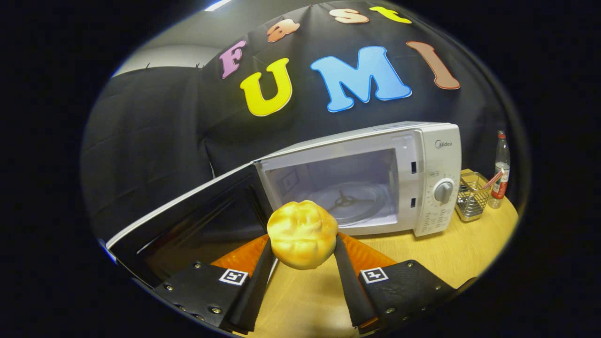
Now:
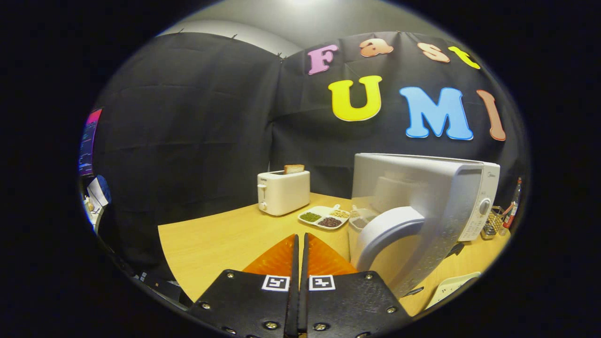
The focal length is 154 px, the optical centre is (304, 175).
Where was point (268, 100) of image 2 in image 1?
[193, 117]
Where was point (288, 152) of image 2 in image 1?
[226, 164]
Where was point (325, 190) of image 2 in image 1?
hidden
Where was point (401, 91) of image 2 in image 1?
[312, 66]
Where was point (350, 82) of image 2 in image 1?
[259, 74]
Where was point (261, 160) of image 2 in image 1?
[205, 179]
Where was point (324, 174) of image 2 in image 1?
hidden
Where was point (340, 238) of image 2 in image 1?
hidden
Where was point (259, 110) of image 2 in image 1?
[187, 131]
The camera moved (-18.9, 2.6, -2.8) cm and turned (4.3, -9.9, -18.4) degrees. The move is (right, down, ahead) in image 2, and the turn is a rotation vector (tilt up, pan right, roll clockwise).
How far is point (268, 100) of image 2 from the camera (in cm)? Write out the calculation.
Match in image 1: (193, 117)
Lens distortion: too large to triangulate
Depth ≈ 94.4 cm
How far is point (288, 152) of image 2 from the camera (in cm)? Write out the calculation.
Match in image 1: (226, 164)
Lens distortion: too large to triangulate
Depth ≈ 96.6 cm
